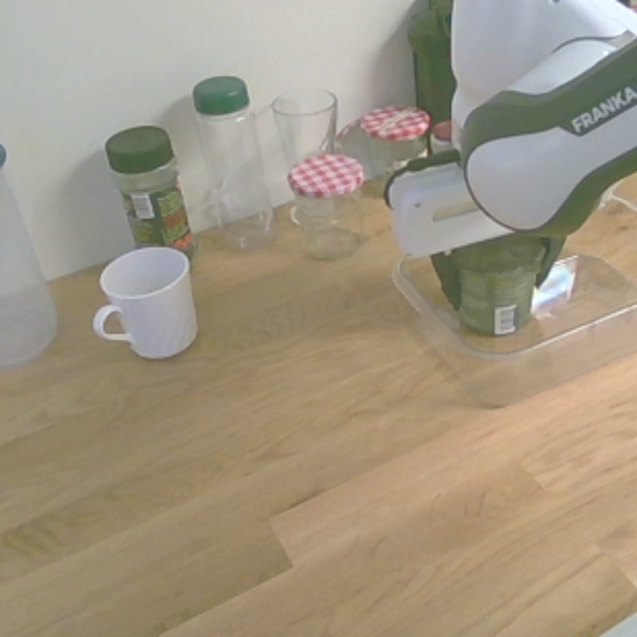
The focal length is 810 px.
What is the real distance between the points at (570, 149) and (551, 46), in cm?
12.6
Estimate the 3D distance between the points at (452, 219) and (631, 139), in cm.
26.7
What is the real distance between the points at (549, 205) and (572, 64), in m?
0.095
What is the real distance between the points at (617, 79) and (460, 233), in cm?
29.6
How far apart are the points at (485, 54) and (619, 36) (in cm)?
9.0
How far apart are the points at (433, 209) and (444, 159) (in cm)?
4.4
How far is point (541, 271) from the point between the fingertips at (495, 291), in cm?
5.1
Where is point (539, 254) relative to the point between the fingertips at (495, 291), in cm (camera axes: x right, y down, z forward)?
3.7, -3.6, -3.0
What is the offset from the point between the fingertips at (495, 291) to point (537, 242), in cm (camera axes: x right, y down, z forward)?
3.5, -4.7, -3.4
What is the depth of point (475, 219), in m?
0.694
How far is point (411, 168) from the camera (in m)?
0.650
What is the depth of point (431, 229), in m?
0.688
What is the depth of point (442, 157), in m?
0.654
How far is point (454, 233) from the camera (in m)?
0.699
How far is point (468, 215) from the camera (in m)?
0.688
